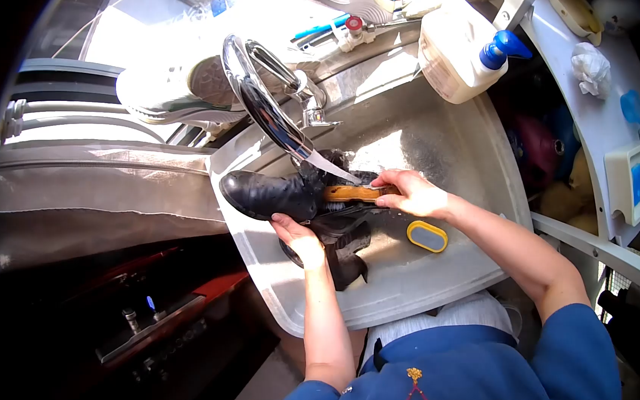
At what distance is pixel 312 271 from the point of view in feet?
1.333

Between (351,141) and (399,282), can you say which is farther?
(351,141)

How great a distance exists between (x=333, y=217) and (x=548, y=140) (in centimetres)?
45.1

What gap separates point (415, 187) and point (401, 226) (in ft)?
1.033

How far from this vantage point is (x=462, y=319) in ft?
1.279

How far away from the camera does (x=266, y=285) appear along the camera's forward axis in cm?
57.1

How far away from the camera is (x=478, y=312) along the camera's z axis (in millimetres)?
395

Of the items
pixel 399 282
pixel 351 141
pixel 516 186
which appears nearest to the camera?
pixel 516 186

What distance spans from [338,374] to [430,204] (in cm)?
31.6

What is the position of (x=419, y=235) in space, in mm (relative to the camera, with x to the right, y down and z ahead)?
(255, 92, 559)

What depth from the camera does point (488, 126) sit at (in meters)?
0.358

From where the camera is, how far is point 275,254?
64.5cm

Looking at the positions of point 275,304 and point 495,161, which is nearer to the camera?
point 495,161

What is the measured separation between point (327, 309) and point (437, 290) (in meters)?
0.260

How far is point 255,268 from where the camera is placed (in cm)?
57.3

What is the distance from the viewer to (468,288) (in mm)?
403

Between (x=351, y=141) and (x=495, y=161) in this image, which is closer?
(x=495, y=161)

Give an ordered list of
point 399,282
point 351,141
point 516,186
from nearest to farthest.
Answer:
point 516,186 < point 399,282 < point 351,141

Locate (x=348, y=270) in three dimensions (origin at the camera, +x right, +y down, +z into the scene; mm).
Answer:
(77, 193, 611)

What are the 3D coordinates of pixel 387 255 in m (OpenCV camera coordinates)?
(0.198, 0.162, 0.653)

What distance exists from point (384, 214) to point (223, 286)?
47.7cm

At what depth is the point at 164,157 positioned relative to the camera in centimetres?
45.0

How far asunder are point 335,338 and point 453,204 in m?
0.300
